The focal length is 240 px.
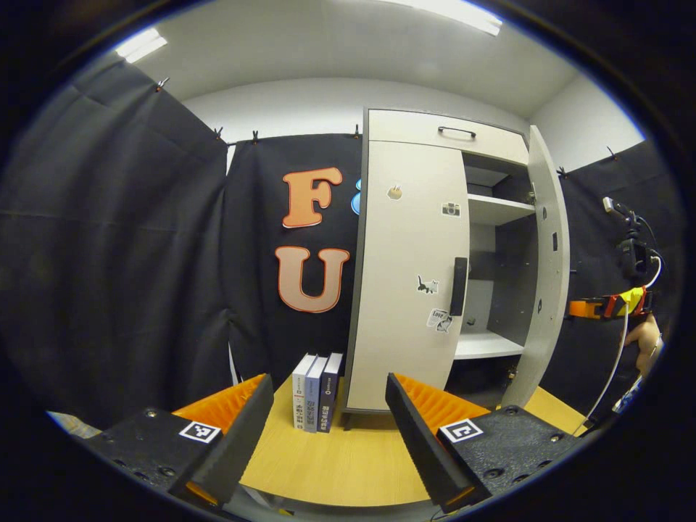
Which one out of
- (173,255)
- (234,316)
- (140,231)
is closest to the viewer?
(140,231)

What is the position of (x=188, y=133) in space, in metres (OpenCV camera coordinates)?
(-0.640, -0.607, 0.648)

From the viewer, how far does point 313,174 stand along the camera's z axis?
106.5cm

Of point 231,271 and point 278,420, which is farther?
point 231,271

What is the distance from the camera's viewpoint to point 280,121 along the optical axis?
1125 mm

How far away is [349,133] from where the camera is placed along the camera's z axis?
42.27 inches

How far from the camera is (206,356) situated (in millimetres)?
845

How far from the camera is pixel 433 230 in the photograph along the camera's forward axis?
52.2 centimetres

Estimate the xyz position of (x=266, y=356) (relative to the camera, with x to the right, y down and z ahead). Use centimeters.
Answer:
(-42.7, 57.8, 108.5)

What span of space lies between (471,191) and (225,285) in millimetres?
1183

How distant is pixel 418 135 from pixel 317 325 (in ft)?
3.189

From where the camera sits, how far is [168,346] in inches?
24.57

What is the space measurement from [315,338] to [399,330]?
651 millimetres

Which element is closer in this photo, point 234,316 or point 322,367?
point 322,367

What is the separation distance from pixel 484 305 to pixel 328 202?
851 mm

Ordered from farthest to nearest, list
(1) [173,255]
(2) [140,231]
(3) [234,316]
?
(3) [234,316] > (1) [173,255] > (2) [140,231]

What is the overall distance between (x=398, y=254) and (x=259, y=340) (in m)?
0.915

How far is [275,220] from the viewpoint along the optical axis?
107.0cm

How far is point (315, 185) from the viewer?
1062mm

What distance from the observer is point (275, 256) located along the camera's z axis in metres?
1.077

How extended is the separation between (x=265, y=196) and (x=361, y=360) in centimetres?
96.1

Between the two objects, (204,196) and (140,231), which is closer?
(140,231)

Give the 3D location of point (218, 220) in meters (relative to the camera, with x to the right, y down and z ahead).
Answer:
(-0.628, -0.232, 0.991)
